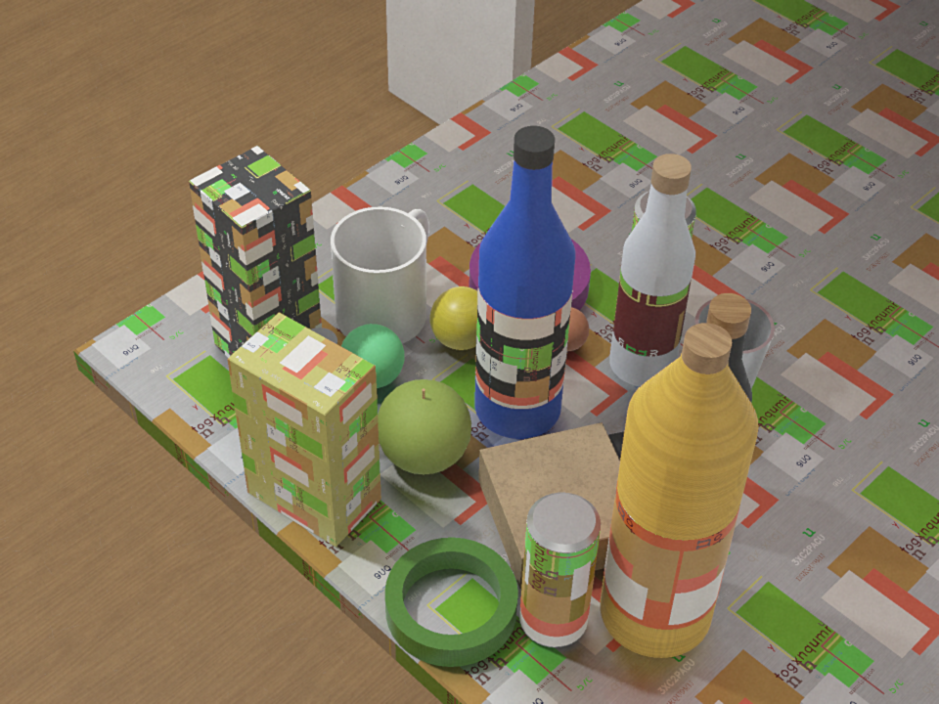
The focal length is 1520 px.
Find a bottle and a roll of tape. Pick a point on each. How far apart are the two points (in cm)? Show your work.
Bottle: at (524, 300), depth ~ 118.6 cm
Roll of tape: at (444, 643), depth ~ 114.6 cm
Difference across the image ~ 26.7 cm
Depth difference = 118.6 - 114.6 = 4.0 cm
Total distance = sqrt(difference across the image**2 + depth difference**2) = sqrt(26.7**2 + 4.0**2) = 27.0 cm
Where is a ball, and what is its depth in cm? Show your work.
Pixel: (378, 350)
Edge pixels: (358, 328), (397, 374)
Apparent span = sqrt((397 - 358)**2 + (374 - 328)**2) = 60 px
Actual span ~ 5.2 cm
Distance from the camera = focal length * actual span / apparent span = 1520 * 5.2 / 60 = 131.7 cm
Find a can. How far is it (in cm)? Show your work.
Pixel: (558, 568)
Edge pixels: (524, 567), (594, 572)
Apparent span = sqrt((594 - 524)**2 + (572 - 567)**2) = 70 px
Actual span ~ 5.1 cm
Distance from the camera = focal length * actual span / apparent span = 1520 * 5.1 / 70 = 110.7 cm
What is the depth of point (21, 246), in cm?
276.7
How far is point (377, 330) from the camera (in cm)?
131.8
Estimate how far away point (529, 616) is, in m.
1.15
